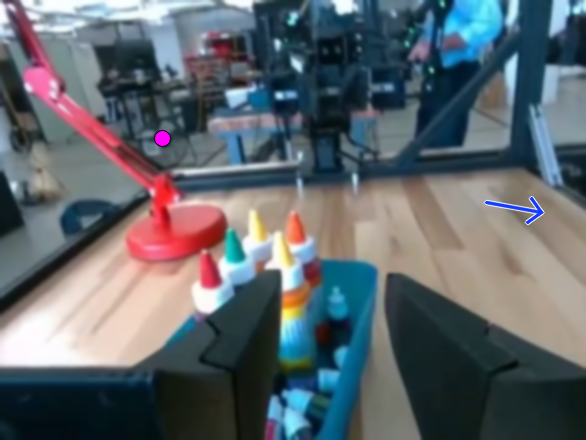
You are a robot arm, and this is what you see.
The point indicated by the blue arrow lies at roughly 19.7 inches from the camera.
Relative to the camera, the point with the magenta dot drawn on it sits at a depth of 145.8 inches.
